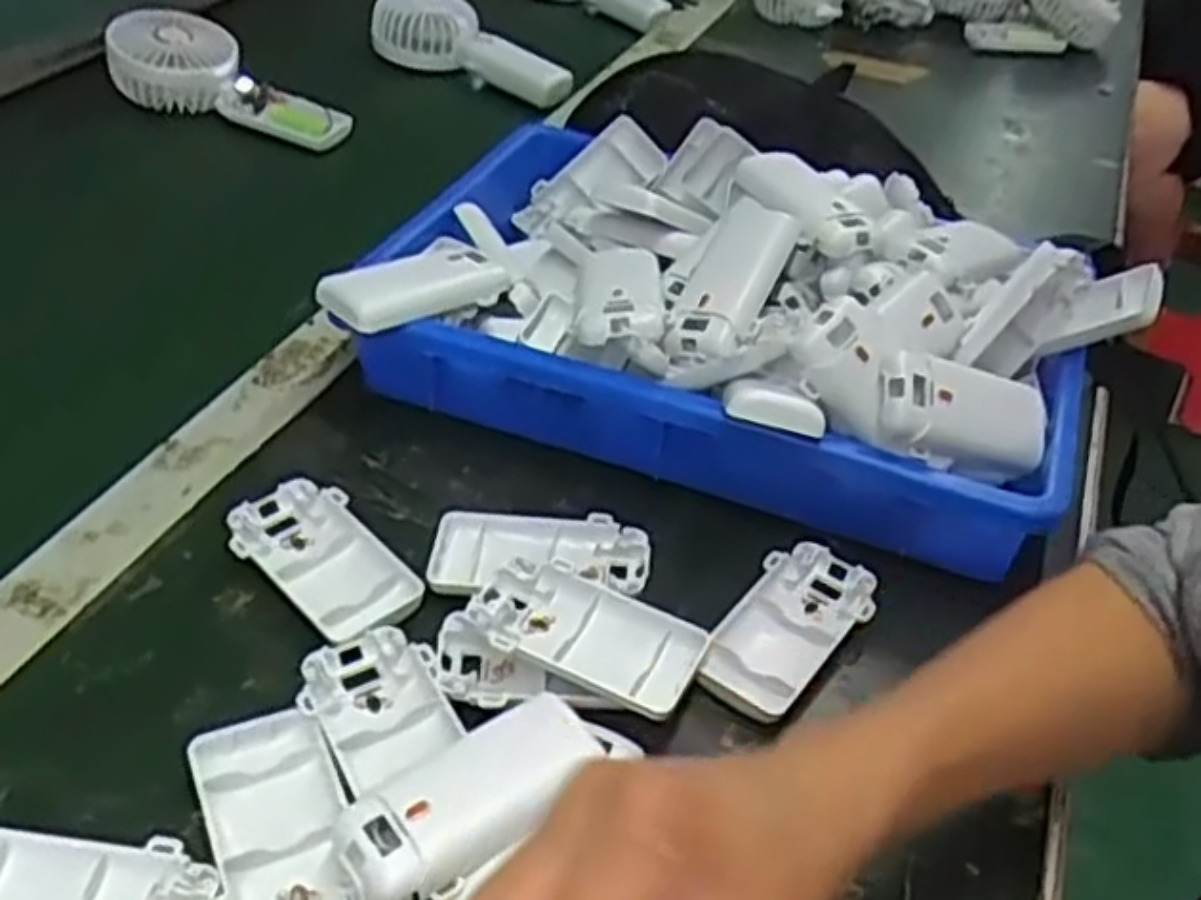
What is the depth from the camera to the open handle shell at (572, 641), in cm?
44.9
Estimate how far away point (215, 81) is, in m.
0.818
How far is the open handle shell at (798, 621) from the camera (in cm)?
48.1
